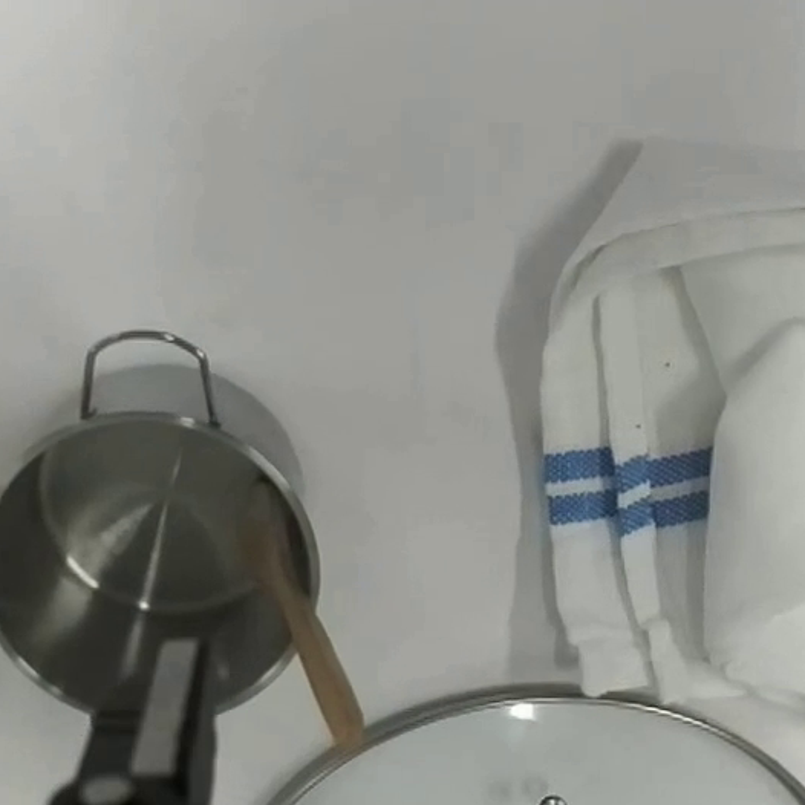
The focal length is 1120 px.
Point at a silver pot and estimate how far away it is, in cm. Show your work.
Location: (115, 576)
Endpoints: (60, 698), (255, 401)
Span in pixels = √((255 − 60)² + (698 − 401)²) = 355 px
Real span ≈ 10.8 cm
Distance = focal length × real span / span in pixels = 1120 × 10.8 / 355 = 34.1 cm
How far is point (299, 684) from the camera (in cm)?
40.1
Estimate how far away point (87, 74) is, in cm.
31.9
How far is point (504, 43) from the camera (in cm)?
31.2
